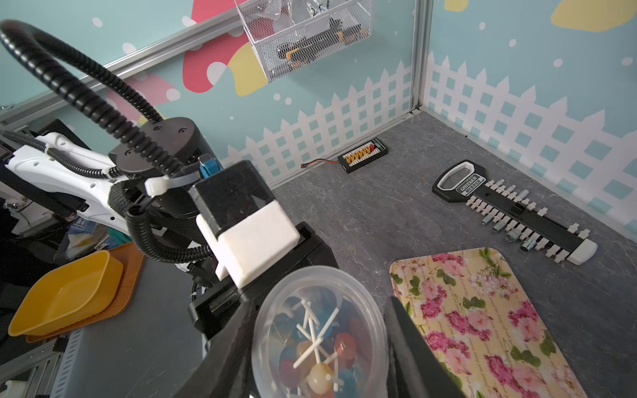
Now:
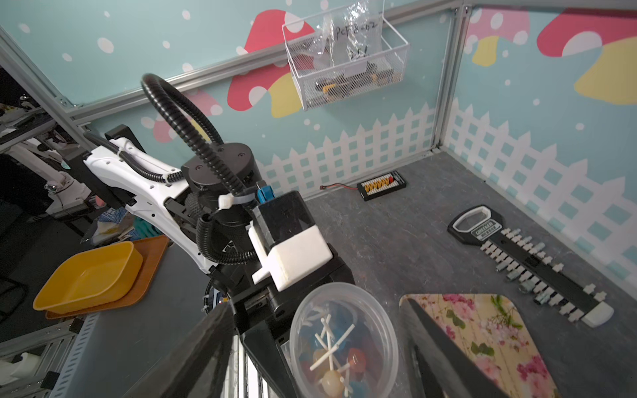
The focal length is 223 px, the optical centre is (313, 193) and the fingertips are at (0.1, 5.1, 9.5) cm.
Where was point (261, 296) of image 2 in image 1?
[229, 293]
